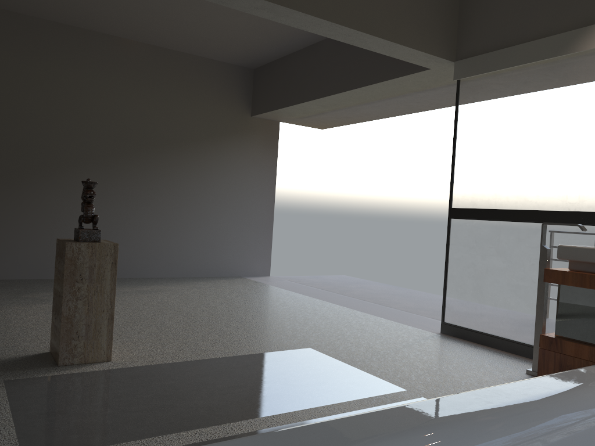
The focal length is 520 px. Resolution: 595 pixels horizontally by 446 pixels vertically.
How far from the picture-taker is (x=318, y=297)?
600 centimetres

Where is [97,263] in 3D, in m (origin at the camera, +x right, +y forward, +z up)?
(-1.16, 2.98, -0.27)

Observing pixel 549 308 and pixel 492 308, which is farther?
pixel 492 308

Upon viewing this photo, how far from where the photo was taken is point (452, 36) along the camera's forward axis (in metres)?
4.34

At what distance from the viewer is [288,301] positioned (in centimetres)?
558

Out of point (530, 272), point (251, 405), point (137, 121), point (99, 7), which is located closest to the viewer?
point (251, 405)

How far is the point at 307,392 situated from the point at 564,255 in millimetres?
1732

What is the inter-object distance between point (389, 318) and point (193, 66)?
14.0ft

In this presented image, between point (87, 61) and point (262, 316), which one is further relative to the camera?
point (87, 61)

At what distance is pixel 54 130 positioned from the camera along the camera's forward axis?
6026 millimetres

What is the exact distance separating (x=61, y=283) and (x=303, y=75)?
4257mm

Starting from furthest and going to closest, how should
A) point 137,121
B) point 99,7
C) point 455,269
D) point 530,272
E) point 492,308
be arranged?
1. point 492,308
2. point 455,269
3. point 137,121
4. point 530,272
5. point 99,7

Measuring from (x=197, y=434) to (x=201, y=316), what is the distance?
7.82 feet

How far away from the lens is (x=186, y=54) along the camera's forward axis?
6862mm

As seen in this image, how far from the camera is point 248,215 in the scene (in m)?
7.47

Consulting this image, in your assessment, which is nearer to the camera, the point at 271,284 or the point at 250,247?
the point at 271,284

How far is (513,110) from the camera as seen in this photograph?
21.4 feet

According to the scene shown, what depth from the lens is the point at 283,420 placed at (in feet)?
7.65

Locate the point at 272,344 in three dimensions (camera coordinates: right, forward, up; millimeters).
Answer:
(-181, 3691, -905)

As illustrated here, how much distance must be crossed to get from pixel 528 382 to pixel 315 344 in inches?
95.8

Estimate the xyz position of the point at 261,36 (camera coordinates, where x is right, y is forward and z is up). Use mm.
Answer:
(-418, 6029, 2125)

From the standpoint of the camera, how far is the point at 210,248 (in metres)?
7.16

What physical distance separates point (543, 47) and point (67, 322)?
3.65m
